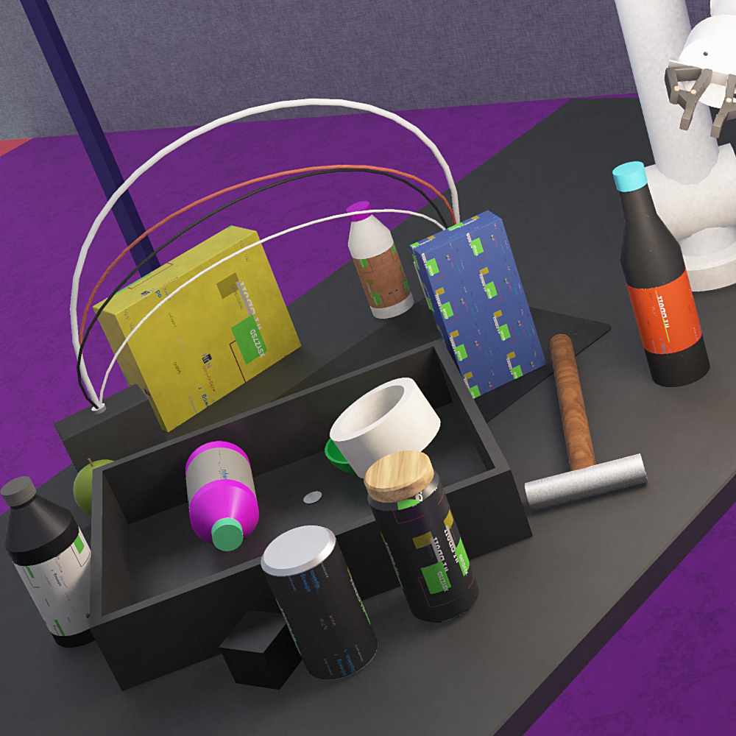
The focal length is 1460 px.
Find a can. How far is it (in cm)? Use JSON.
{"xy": [319, 602], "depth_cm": 120.2}
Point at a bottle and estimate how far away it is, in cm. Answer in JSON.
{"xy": [221, 494], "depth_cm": 144.7}
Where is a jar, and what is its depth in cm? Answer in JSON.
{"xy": [421, 536], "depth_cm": 121.9}
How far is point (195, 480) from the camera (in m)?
1.486
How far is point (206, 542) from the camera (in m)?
1.502
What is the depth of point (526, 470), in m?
1.433
